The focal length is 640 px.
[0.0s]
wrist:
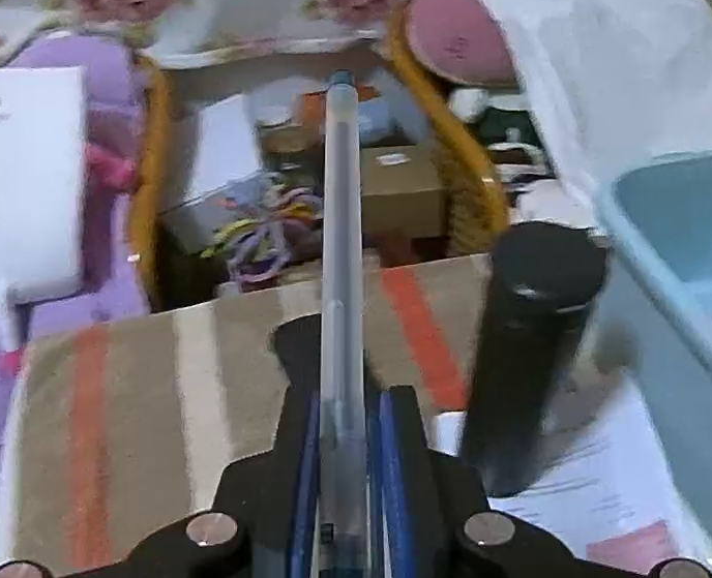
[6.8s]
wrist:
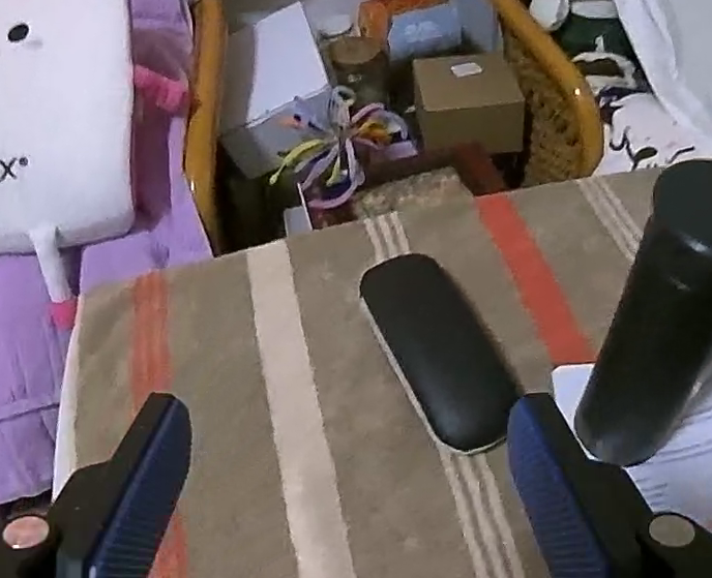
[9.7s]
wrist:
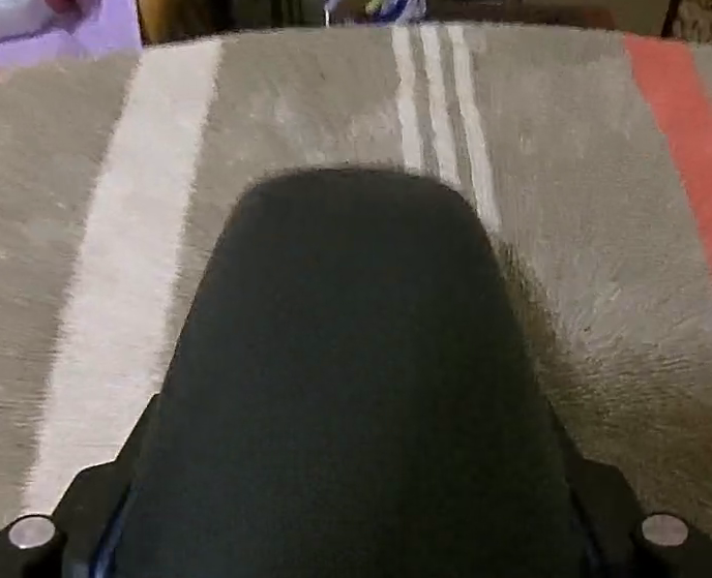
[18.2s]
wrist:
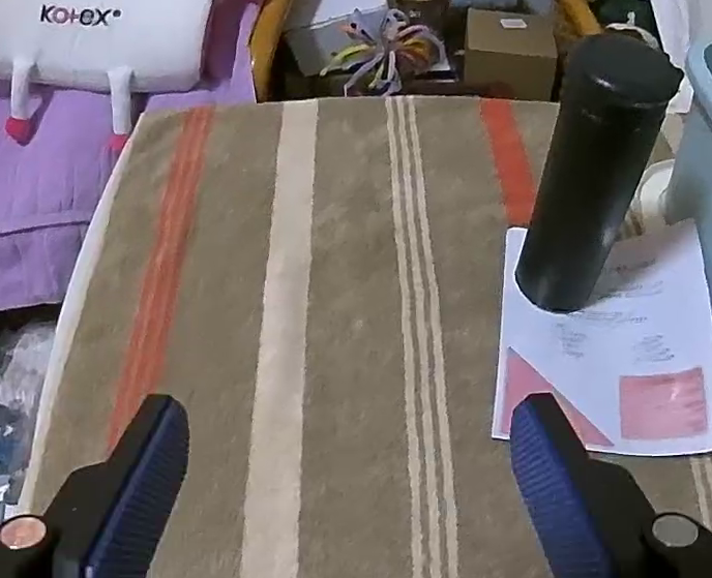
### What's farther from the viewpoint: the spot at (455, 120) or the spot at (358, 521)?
the spot at (455, 120)

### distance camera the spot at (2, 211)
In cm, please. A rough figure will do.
74 centimeters

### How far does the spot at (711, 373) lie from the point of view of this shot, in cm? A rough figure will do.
40 centimeters

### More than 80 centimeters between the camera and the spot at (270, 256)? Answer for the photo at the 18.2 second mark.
no

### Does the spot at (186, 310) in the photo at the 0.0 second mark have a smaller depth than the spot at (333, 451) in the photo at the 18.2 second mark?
no

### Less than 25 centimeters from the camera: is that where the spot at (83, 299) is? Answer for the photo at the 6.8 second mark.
no

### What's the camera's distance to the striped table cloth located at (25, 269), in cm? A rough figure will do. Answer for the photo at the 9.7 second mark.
18 centimeters

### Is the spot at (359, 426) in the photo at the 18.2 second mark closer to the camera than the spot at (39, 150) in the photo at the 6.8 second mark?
yes

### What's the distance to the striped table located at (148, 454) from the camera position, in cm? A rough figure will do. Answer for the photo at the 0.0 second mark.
47 centimeters

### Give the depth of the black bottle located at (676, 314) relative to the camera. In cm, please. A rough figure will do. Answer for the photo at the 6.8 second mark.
26 centimeters

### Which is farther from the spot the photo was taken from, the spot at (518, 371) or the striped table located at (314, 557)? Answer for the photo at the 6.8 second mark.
the spot at (518, 371)

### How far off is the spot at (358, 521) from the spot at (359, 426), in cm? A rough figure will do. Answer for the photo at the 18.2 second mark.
7 centimeters

